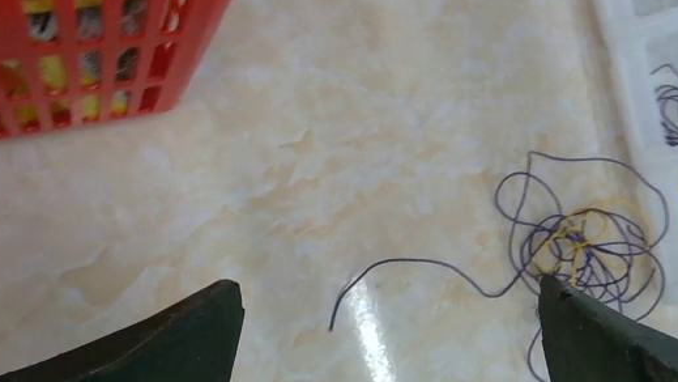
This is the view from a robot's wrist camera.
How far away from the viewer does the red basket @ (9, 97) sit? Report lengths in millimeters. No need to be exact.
The red basket @ (9, 97) sits about 224 mm away.
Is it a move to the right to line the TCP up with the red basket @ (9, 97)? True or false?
False
